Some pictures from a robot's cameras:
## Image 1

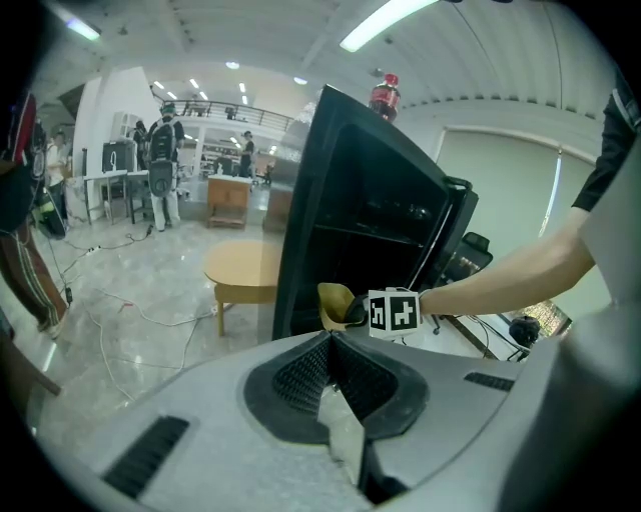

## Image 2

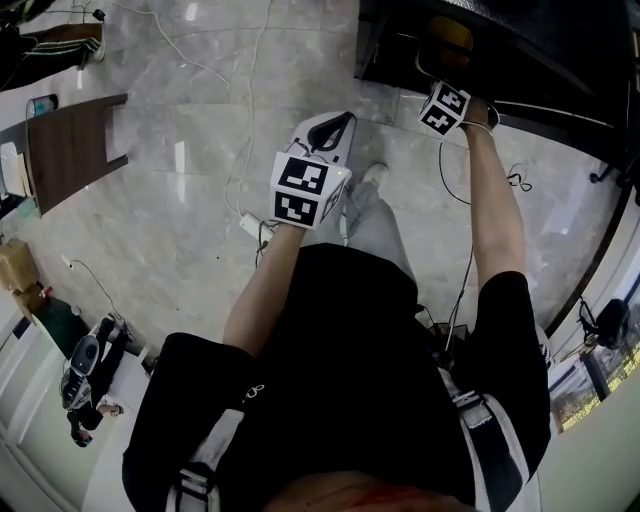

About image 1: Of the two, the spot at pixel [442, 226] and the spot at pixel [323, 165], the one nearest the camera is the spot at pixel [323, 165].
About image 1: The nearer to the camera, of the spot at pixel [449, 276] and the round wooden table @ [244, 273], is the round wooden table @ [244, 273].
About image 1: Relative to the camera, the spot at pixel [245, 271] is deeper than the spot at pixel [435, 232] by 37.9 cm.
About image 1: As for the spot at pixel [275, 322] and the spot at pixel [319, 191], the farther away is the spot at pixel [275, 322].
